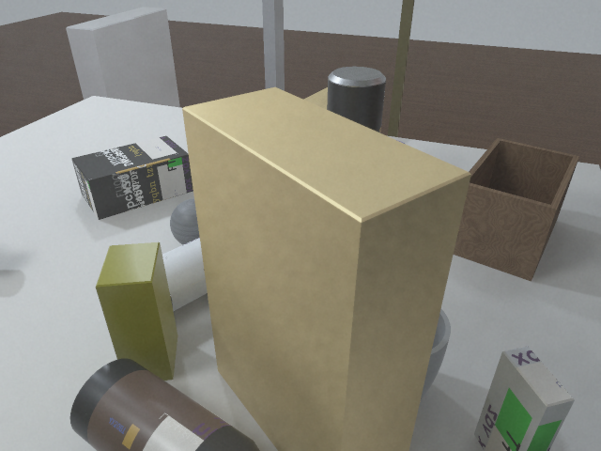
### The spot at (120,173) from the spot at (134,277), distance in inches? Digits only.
8.9

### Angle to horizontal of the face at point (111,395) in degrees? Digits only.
16

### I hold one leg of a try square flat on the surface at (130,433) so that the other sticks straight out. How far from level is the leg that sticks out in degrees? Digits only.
53

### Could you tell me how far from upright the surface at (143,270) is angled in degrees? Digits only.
90

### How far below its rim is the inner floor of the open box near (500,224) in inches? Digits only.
2.6

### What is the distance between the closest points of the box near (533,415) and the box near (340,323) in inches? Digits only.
1.8

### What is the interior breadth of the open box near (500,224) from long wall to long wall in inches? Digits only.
2.6

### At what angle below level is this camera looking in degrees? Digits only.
33

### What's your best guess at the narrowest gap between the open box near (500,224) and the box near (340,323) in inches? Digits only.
7.0

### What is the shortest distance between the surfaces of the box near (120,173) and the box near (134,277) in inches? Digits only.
7.0

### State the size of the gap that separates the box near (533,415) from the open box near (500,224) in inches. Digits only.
6.1

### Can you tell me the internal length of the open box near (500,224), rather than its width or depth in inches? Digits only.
4.1

